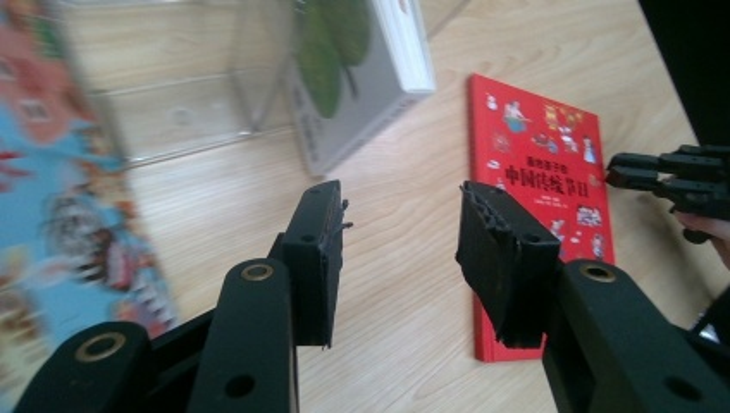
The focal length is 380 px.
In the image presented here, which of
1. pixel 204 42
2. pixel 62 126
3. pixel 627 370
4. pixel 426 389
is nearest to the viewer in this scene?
pixel 627 370

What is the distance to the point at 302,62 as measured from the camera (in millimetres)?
224

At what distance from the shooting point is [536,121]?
36.0 centimetres

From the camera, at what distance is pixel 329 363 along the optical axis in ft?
0.799

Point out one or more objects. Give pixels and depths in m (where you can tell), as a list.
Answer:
- clear acrylic rack (179, 112)
- red picture book (538, 172): 0.347 m
- white book (362, 71): 0.164 m

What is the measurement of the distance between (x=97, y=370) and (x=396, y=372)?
0.784 ft

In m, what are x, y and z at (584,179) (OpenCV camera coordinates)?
(0.221, -0.027, 0.375)

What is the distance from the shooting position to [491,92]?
1.120 feet

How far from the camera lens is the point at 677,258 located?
0.437 metres

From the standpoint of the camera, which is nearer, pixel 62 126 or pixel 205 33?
pixel 62 126

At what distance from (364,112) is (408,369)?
0.188 meters

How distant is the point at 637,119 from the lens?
1.516 feet

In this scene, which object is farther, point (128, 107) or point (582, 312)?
point (128, 107)

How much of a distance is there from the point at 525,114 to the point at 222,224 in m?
0.289

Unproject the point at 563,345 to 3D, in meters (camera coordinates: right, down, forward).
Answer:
(0.039, 0.027, 0.072)

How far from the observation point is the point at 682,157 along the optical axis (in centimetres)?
36.9

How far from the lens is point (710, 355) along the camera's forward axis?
6.1cm

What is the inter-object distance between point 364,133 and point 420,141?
0.134m
